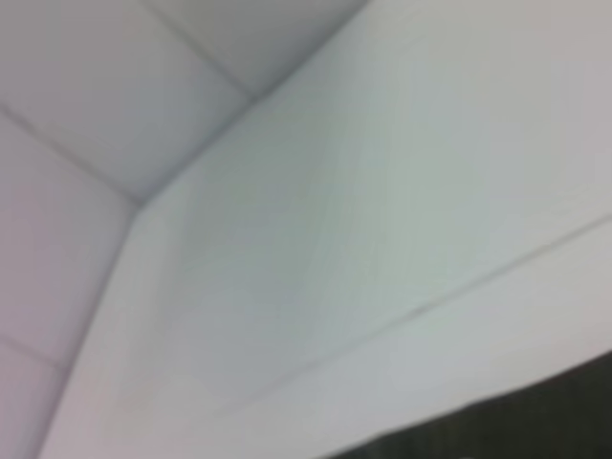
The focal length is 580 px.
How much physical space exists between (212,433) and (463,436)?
0.952 ft

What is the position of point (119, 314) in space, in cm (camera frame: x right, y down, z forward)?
(-32.7, 14.2, 99.2)

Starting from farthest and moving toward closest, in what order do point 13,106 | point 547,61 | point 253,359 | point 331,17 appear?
point 13,106
point 331,17
point 253,359
point 547,61

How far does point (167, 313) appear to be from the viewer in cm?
81.1

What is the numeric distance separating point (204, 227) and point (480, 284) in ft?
1.94

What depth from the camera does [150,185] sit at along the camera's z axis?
1.17 metres

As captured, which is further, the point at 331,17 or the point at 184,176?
the point at 184,176

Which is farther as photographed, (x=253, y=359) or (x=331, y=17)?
(x=331, y=17)

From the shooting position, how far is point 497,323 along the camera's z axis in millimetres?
353

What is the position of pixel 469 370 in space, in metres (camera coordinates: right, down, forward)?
(0.095, 0.084, 0.350)

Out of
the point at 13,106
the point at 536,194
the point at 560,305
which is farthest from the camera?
the point at 13,106

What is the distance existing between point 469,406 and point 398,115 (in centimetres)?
35.4

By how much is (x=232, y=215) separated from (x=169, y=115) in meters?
0.31

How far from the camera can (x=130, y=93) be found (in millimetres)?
1008

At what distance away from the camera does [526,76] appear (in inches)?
18.62

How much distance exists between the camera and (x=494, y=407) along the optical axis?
0.32 metres

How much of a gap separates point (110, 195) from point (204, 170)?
251mm

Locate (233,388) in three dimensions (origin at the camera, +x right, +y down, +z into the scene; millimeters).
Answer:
(-74, 151, 556)

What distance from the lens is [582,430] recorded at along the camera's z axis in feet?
0.89

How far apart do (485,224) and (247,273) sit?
339 millimetres

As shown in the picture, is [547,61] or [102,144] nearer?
[547,61]

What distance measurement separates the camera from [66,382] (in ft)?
3.21

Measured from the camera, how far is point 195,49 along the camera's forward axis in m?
0.93
